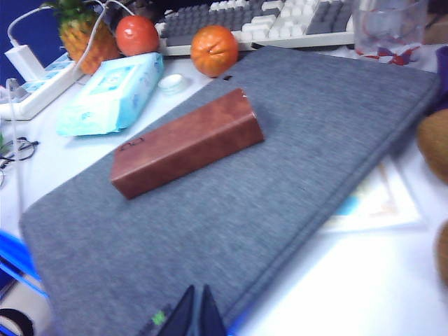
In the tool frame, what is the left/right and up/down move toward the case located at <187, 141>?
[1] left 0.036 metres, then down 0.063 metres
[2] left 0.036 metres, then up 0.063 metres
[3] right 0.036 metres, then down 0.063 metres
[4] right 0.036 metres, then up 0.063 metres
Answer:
1
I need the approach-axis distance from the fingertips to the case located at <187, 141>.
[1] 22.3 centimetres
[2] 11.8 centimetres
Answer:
1
